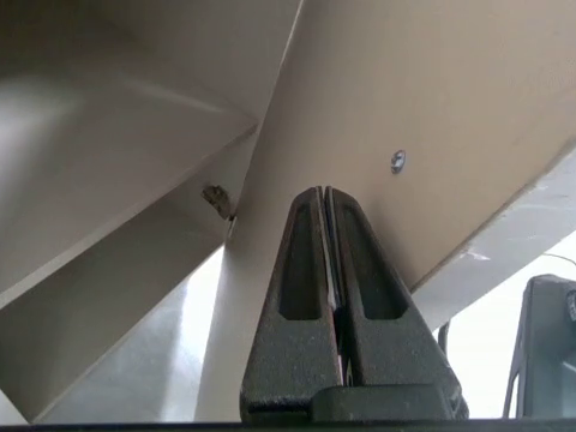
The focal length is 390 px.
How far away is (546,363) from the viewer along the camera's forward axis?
382 millimetres

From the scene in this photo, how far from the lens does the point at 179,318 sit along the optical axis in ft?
2.34

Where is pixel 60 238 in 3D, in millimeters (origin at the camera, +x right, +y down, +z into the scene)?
(-190, 19, 325)

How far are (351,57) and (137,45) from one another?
419 mm

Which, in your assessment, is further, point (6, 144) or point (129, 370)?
point (129, 370)

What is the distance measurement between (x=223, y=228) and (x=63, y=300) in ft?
0.84

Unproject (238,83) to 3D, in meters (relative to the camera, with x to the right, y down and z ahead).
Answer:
(-0.063, -0.168, 0.496)

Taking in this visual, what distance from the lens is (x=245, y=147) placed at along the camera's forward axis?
54.3cm

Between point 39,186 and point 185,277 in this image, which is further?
point 185,277

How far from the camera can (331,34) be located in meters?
0.27

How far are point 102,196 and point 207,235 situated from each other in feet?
1.06

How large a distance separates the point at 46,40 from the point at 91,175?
234 mm

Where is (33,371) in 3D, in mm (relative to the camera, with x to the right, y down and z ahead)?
(-315, 192, 477)

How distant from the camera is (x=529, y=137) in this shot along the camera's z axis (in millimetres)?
92

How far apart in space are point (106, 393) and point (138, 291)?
0.17 m

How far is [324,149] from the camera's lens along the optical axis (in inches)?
9.41

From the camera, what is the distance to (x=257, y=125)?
0.52m

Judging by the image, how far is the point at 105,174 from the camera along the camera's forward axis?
0.38 m

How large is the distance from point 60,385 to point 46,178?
28.1 centimetres

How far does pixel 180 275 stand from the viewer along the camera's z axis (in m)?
0.63

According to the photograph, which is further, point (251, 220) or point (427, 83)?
point (251, 220)

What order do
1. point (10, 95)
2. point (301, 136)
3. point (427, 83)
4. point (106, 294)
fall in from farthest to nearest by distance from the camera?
point (106, 294) > point (10, 95) > point (301, 136) > point (427, 83)

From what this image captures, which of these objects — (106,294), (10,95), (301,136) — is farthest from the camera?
(106,294)
